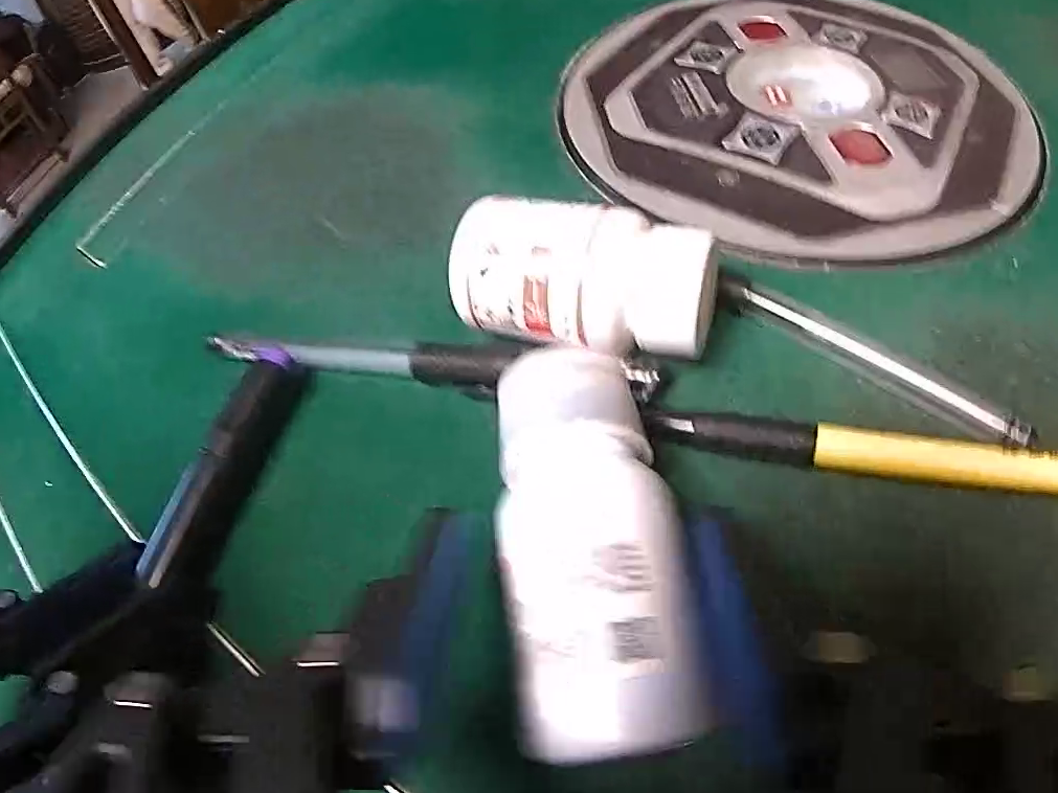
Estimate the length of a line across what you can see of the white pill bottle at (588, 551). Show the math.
True span ~ 3.3 cm
Edge pixels: (499, 564), (682, 538)
Span in the image = sqrt((682 - 499)**2 + (564 - 538)**2) = 185 px
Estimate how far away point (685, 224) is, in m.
0.189
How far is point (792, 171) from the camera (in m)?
0.195
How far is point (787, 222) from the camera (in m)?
0.183
